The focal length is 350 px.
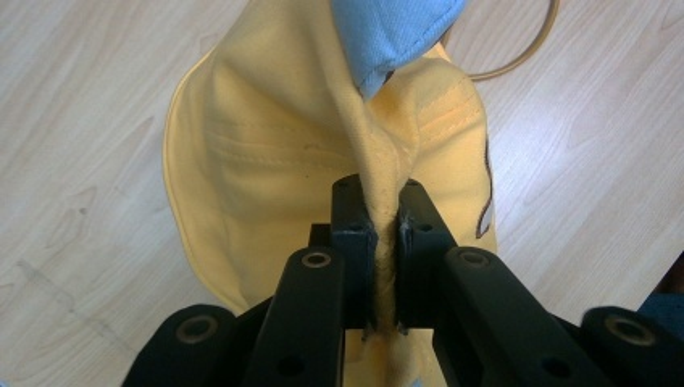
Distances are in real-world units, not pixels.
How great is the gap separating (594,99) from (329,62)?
289 millimetres

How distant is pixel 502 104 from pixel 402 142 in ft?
0.734

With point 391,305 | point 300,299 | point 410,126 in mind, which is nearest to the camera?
point 300,299

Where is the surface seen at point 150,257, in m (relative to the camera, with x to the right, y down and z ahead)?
(-0.153, 0.051, 0.278)

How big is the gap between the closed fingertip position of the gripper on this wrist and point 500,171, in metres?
0.209

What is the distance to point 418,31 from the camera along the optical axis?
82 millimetres

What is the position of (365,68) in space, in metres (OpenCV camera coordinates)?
(0.006, -0.030, 0.085)

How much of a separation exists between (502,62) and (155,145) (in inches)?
11.43

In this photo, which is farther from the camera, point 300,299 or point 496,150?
point 496,150

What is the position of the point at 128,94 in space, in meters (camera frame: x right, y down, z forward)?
(-0.173, -0.081, 0.282)

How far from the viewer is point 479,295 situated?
0.204 ft

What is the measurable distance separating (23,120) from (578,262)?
1.518ft

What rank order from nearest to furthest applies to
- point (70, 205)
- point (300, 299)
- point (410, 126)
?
point (300, 299)
point (410, 126)
point (70, 205)

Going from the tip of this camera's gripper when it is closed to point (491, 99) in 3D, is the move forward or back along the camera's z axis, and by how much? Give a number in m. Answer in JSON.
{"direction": "forward", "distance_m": 0.171}

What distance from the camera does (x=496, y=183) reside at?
283mm

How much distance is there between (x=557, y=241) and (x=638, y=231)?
0.068m

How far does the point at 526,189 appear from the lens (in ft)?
0.930

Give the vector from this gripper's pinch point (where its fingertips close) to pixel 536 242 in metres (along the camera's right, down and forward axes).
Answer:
(0.148, 0.032, 0.169)

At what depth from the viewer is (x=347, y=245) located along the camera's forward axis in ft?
0.264

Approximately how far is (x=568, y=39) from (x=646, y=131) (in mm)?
99

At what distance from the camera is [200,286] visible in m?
0.278

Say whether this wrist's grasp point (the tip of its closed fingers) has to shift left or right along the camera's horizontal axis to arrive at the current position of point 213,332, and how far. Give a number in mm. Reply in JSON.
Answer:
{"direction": "left", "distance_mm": 31}

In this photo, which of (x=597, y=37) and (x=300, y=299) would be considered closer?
(x=300, y=299)

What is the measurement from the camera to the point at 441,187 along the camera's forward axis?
14.2 cm

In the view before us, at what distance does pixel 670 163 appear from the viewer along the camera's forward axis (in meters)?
0.286

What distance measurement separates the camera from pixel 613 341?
2.14 inches

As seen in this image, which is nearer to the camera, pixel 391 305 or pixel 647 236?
pixel 391 305
